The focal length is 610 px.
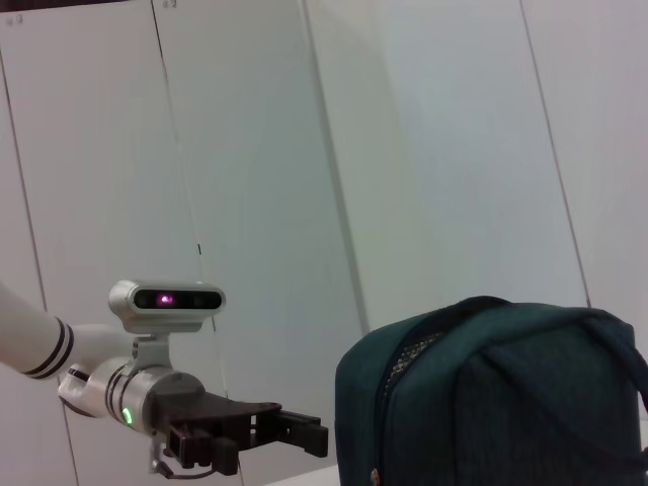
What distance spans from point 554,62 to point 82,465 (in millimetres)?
1262

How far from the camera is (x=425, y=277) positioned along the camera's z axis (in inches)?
46.03

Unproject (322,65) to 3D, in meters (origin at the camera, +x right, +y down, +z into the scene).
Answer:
(-0.020, -0.445, 1.517)

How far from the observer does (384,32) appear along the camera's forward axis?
1.126 meters

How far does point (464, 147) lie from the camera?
962 millimetres

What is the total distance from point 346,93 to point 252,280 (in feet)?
1.646

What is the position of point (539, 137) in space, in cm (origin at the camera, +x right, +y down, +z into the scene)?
(27.1, -14.1, 80.4)

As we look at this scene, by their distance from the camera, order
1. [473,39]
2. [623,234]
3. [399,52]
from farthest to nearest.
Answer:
[399,52] → [473,39] → [623,234]

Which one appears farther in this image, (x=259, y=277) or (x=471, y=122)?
(x=259, y=277)

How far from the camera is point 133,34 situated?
1517mm

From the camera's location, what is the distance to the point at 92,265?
4.774 feet

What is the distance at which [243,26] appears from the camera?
61.35 inches

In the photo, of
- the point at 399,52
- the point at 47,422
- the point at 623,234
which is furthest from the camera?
the point at 47,422

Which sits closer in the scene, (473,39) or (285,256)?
(473,39)

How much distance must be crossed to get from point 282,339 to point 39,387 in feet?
1.813

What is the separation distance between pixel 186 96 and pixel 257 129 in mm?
189

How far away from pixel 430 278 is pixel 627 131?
1.705 feet

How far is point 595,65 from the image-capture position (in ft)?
2.300

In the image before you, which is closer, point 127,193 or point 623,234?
point 623,234

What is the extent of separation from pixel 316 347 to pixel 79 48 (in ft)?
3.037

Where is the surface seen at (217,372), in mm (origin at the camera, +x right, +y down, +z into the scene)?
(-272, 303, 1473)

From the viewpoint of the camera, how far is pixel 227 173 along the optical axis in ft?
4.990

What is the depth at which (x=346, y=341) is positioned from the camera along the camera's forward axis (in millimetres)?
1521
